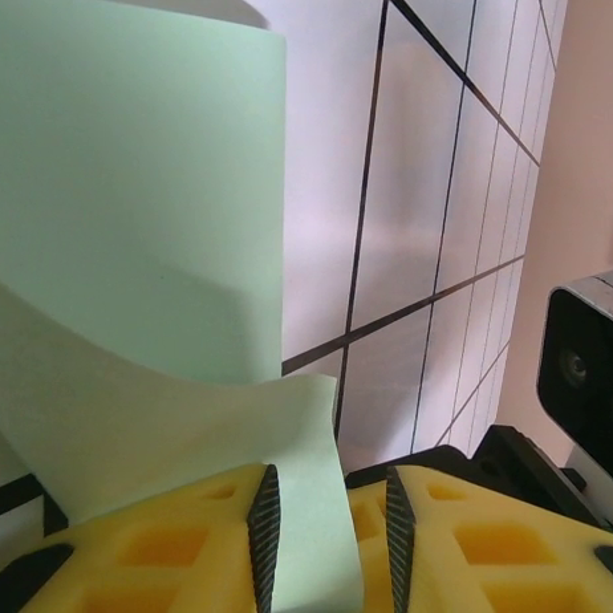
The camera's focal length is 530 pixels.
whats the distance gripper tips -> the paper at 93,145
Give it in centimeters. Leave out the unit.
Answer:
6.8
